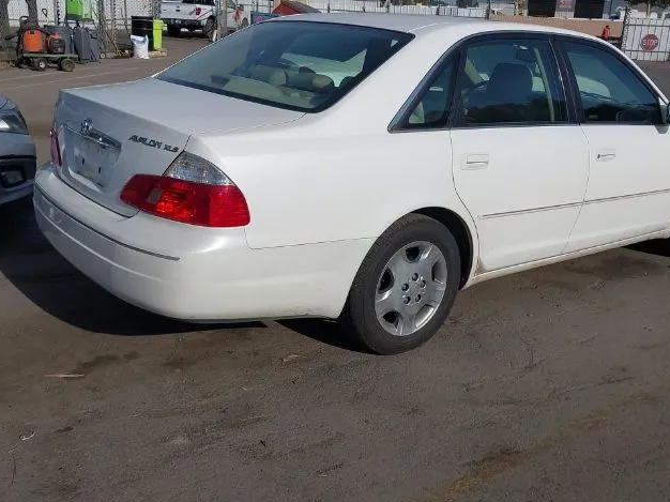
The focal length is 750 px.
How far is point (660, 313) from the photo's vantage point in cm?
455

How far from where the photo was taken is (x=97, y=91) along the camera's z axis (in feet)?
12.4

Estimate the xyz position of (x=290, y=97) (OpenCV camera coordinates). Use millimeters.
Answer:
(-206, -709, 3467)

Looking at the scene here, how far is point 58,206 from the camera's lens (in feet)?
11.7

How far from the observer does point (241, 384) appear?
3417 millimetres

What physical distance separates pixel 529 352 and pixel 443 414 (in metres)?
0.86

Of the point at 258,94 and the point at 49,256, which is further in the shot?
the point at 49,256

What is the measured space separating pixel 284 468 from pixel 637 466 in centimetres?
139

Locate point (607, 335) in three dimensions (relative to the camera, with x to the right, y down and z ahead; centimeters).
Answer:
(152, 47, 418)

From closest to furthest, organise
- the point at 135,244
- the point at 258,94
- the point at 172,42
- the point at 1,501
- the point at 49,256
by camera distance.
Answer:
the point at 1,501, the point at 135,244, the point at 258,94, the point at 49,256, the point at 172,42

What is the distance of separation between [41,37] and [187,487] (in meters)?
14.9

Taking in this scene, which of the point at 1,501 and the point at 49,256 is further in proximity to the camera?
the point at 49,256

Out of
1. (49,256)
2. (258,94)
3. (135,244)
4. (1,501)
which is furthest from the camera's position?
(49,256)

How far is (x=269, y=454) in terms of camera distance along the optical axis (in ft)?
9.59

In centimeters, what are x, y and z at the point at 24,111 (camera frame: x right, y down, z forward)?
(-435, -195, 1050)

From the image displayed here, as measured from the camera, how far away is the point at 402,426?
10.4ft

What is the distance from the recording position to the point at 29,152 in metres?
5.22

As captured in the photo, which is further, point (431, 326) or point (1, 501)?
point (431, 326)

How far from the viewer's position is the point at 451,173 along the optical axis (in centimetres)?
355

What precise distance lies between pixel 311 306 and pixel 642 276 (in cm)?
289

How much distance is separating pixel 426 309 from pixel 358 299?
505 millimetres

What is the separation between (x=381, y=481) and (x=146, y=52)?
1975 centimetres

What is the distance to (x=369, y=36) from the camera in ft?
12.4
